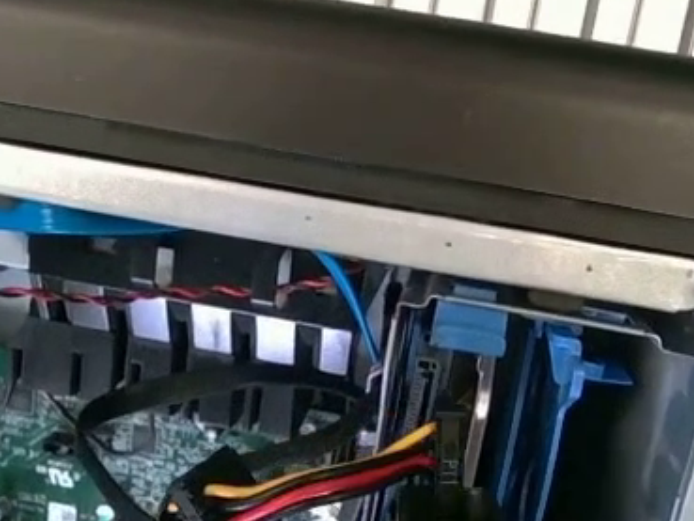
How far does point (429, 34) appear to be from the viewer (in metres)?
0.145

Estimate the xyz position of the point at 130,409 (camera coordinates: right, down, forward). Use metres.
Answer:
(-0.072, 0.050, 0.250)

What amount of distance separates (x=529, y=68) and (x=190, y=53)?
2.57 inches

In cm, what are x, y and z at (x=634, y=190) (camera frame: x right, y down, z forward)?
(5.5, -1.3, 13.9)

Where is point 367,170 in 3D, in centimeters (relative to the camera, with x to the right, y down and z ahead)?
(0.4, -1.8, 14.6)

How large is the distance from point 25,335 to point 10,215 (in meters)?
0.094

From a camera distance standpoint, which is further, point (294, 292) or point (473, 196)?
point (294, 292)

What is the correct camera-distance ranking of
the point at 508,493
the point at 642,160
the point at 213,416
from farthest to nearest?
the point at 213,416, the point at 508,493, the point at 642,160

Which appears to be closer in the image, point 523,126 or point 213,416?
point 523,126

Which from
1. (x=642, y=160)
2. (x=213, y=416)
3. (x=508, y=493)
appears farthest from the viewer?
(x=213, y=416)

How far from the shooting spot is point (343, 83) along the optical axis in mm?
144

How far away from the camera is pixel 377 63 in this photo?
144 mm

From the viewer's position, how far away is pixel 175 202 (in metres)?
0.153

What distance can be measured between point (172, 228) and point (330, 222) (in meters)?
0.038

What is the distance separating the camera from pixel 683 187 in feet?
0.450

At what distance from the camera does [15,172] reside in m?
0.158

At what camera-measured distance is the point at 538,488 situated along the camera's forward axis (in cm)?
19.4

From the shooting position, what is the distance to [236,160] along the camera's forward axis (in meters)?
0.150

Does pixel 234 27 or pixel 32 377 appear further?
pixel 32 377

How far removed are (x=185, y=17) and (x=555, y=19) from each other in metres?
0.200

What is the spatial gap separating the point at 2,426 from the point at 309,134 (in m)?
0.268

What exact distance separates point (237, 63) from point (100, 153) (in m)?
0.034

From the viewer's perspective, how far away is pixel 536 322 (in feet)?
0.609
